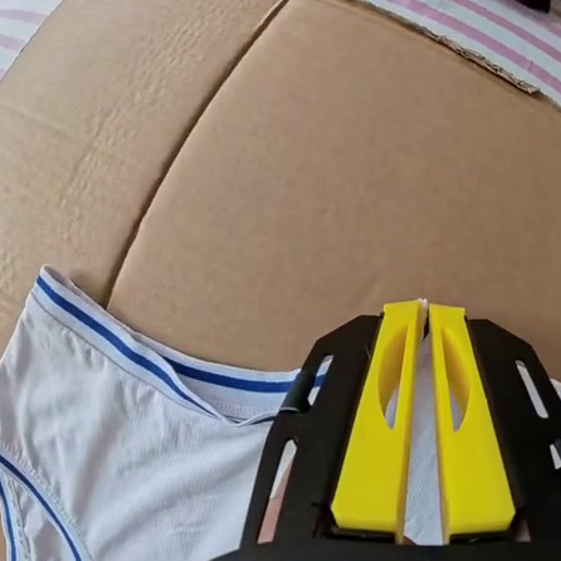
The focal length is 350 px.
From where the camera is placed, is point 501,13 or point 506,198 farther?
point 501,13

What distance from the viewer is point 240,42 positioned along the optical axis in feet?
0.986

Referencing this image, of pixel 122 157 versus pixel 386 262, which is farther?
pixel 122 157

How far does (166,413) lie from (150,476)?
0.061 metres

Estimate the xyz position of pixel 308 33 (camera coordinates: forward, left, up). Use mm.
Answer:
(292, -9, 228)

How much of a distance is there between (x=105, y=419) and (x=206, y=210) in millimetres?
187

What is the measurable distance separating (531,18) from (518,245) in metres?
0.313

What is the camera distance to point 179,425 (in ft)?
0.867

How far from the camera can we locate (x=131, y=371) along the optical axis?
27.1 cm

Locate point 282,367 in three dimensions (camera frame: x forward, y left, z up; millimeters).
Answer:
(267, 0, -65)

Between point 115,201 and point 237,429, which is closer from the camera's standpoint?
point 237,429

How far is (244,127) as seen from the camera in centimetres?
29.0

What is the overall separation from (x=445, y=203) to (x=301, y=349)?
0.163 metres

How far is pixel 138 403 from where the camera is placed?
0.270m

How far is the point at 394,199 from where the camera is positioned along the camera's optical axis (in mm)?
266

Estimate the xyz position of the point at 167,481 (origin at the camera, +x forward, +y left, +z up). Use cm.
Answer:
(26.5, 10.3, -15.6)

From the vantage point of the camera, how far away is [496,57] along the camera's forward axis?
288 millimetres

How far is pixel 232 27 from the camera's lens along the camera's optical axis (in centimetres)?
30.4

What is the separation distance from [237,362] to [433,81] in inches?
11.44

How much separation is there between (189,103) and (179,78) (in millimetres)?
32

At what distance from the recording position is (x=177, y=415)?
0.867 ft
